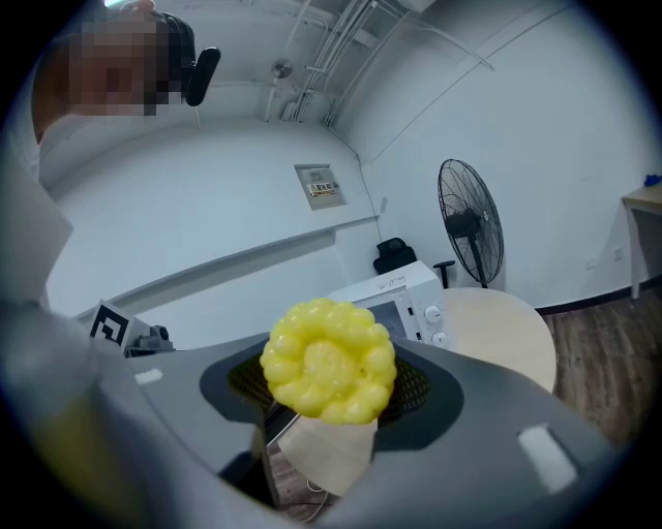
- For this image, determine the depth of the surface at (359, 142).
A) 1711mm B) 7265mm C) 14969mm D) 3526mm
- A) 1711mm
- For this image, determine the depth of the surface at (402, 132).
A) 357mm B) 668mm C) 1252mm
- C) 1252mm
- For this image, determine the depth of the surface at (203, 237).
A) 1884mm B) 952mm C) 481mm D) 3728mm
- B) 952mm
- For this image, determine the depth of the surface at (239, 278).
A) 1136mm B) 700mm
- A) 1136mm
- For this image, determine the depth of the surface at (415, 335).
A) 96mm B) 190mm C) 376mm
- C) 376mm
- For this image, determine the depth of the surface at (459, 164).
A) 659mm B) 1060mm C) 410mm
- A) 659mm
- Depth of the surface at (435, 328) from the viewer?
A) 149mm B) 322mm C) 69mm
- B) 322mm
